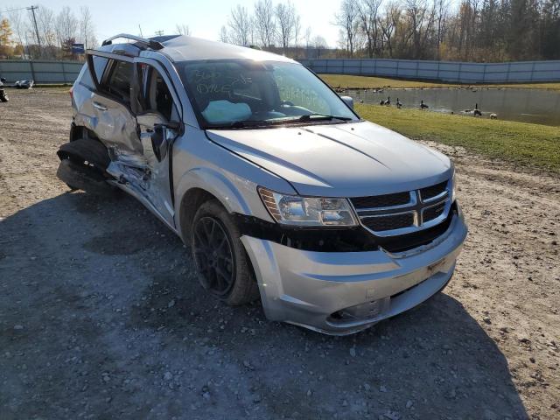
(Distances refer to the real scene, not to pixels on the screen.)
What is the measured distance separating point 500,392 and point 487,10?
3493 inches

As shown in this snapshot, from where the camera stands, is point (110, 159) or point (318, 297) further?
point (110, 159)

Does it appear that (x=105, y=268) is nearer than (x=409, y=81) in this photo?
Yes

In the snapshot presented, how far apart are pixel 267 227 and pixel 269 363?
0.89m

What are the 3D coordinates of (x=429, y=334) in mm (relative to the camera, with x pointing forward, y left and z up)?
(3039, -1060, -886)

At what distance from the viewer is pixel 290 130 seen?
340 cm

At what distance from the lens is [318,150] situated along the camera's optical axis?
2.98 metres

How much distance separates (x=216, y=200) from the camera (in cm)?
312

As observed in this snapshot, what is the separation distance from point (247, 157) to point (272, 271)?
788mm

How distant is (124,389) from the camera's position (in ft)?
8.24

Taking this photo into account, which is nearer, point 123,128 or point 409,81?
point 123,128

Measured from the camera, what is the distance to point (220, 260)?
3176 millimetres

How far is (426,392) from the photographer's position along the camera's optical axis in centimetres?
253

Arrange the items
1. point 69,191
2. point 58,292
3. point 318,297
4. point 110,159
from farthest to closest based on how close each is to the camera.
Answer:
point 69,191 → point 110,159 → point 58,292 → point 318,297

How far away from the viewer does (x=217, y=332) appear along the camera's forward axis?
10.0ft

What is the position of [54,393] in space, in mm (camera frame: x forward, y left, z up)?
(2486, 1310, -1066)

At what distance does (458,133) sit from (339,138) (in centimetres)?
845

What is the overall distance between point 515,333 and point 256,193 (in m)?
2.12

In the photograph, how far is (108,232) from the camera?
4758 millimetres

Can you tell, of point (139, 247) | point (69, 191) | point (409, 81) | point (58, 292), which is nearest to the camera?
point (58, 292)

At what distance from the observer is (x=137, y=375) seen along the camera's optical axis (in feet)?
8.62

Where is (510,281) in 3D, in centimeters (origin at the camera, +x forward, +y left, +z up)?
(374, -202, -62)

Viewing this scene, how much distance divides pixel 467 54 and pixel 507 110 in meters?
62.2
